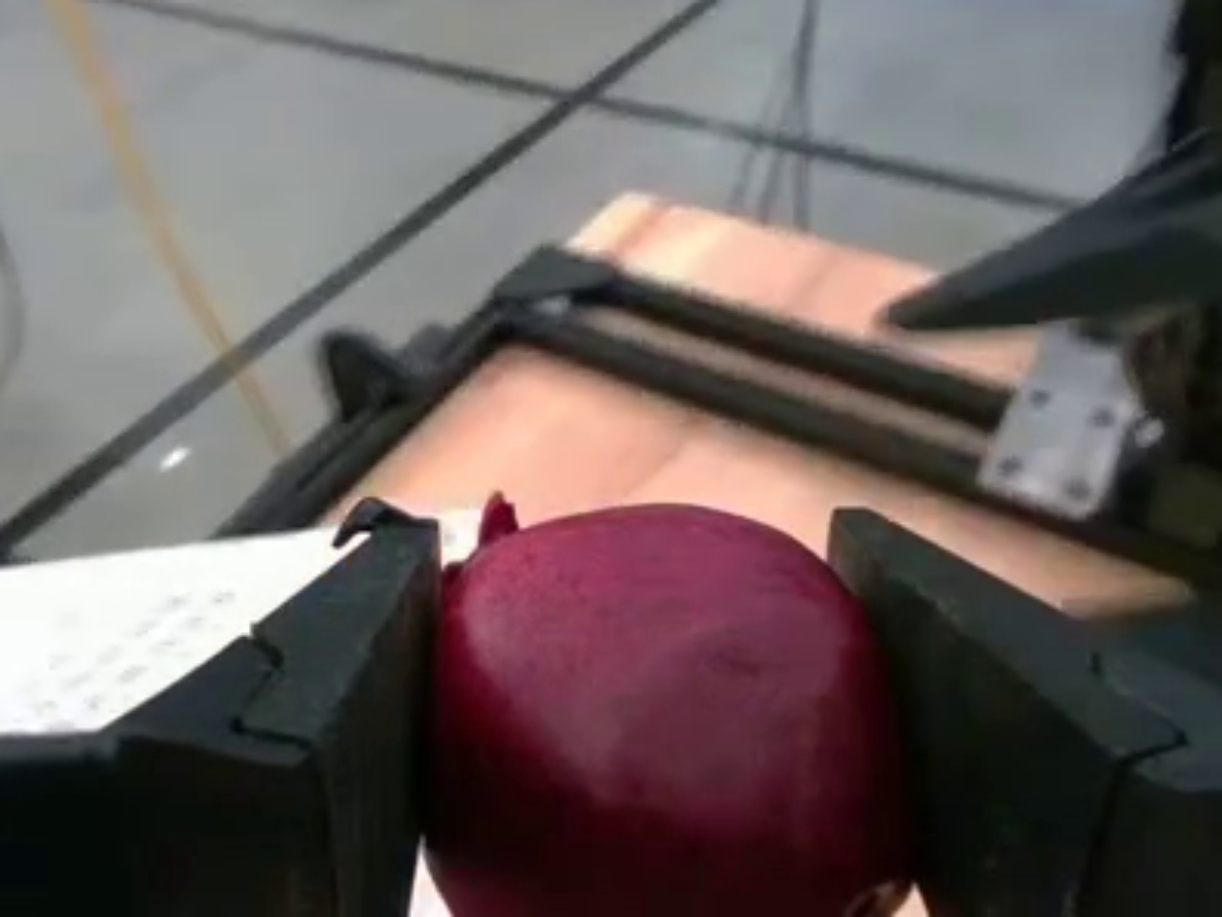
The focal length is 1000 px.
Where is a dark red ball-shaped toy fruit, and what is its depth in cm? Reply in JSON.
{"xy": [661, 764], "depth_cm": 7.5}
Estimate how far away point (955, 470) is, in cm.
47.6
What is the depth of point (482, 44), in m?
3.076
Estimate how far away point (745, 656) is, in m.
0.081
